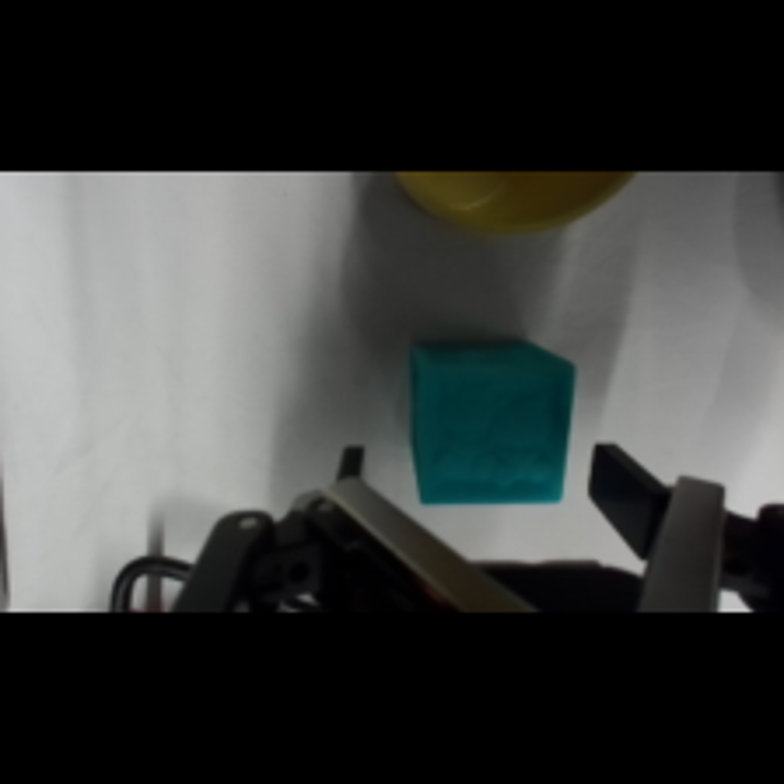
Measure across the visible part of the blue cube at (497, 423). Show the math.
Actual size ≈ 5.7 cm
Endpoints: (414, 423), (568, 423)
Size in pixels = 568 − 414 = 154 px
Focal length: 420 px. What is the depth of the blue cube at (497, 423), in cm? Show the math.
Depth = focal length × actual size ÷ size in pixels = 420 × 5.7 ÷ 154 = 15.5 cm
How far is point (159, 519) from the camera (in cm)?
22.1
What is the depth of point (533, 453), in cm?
16.1
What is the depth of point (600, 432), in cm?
21.5
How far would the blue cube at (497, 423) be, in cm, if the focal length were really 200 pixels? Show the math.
Depth = focal length × actual size ÷ size in pixels = 200 × 5.7 ÷ 154 = 7.4 cm
